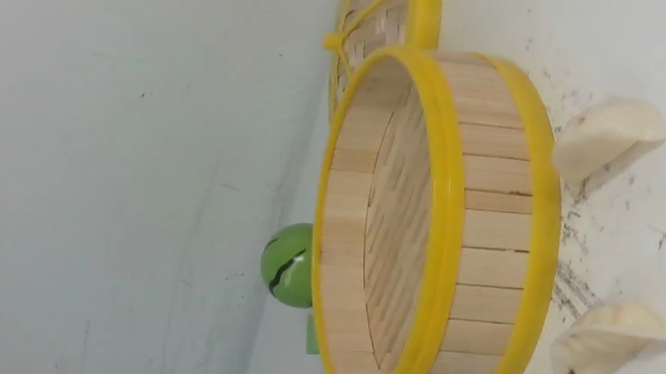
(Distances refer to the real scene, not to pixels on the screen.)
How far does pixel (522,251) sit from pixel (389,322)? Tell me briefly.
It's about 137 millimetres.
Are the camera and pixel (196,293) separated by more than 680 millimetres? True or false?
True
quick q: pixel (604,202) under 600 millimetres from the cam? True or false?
True
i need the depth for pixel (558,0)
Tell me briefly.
I'd say 416 millimetres.
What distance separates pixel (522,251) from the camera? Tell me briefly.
It's 391 millimetres away.
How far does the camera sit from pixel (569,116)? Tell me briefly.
Depth: 395 millimetres.
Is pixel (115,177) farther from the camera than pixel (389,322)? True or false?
True
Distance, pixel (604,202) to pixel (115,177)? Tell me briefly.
626 millimetres
